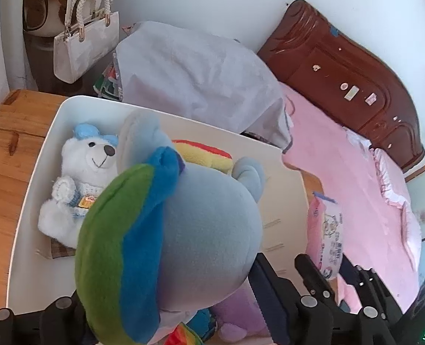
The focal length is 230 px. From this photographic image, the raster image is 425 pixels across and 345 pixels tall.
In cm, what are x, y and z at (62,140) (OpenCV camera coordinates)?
(-12.5, -3.0, 16.1)

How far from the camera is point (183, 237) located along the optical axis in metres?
0.078

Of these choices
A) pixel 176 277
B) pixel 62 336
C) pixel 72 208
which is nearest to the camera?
pixel 62 336

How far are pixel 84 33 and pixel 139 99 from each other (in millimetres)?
187

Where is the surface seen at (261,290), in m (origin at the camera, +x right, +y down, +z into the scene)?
(0.023, 0.050, 0.088)

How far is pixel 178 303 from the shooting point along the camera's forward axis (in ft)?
0.261

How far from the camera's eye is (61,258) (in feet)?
0.565

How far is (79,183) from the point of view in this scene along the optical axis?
0.152 meters

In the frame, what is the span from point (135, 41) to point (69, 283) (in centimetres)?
43.6

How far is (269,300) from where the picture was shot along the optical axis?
0.263 ft

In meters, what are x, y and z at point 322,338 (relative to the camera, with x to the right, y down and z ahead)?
(0.038, 0.051, 0.052)

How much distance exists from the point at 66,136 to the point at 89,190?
0.057m

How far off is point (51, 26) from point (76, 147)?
0.429m

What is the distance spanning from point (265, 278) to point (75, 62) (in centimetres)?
46.1

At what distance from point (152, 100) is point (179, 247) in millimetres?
343

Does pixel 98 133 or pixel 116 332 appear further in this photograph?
pixel 98 133

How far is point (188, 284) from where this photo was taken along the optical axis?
0.079m

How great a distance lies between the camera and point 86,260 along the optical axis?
0.178ft

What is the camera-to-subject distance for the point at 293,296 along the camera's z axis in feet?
0.250

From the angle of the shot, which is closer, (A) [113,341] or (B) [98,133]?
(A) [113,341]

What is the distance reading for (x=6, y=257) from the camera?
14.2cm

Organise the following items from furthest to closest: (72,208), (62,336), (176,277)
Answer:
(72,208)
(176,277)
(62,336)

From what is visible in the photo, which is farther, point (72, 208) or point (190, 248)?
point (72, 208)
